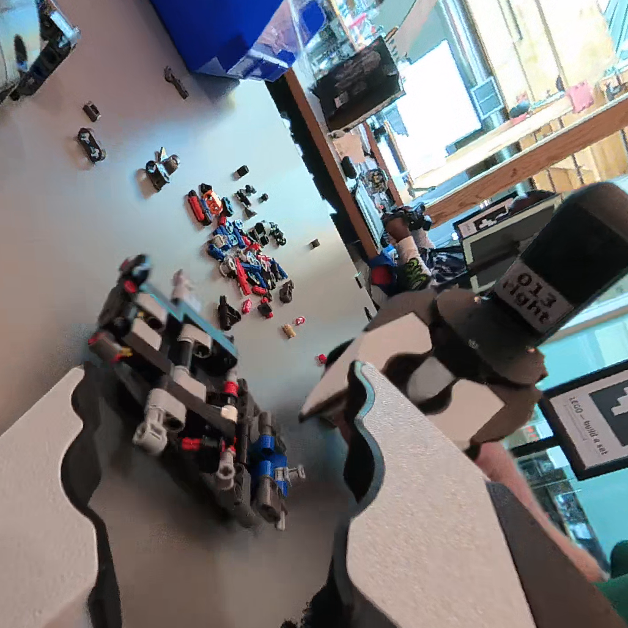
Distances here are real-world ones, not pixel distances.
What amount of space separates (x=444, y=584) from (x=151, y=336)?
131 mm

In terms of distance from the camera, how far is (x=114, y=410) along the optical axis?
0.572 feet

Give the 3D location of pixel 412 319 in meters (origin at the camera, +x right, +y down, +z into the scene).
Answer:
(0.052, 0.008, 0.295)

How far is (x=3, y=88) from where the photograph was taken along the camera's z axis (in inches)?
5.73

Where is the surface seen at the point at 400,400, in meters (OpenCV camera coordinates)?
(0.019, 0.022, 0.117)

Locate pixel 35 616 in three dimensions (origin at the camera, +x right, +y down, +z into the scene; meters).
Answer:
(-0.037, 0.040, 0.053)

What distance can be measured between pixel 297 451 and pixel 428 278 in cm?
184.6

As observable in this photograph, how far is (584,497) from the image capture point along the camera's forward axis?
3.925 meters

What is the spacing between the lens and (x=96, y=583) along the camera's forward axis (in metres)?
0.060

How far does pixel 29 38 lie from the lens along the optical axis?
0.160 metres

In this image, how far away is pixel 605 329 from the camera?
4309 millimetres

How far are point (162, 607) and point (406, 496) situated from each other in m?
0.115

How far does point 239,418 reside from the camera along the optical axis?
224 millimetres

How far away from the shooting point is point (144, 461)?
0.575 ft

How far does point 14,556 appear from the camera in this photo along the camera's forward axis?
0.203 ft
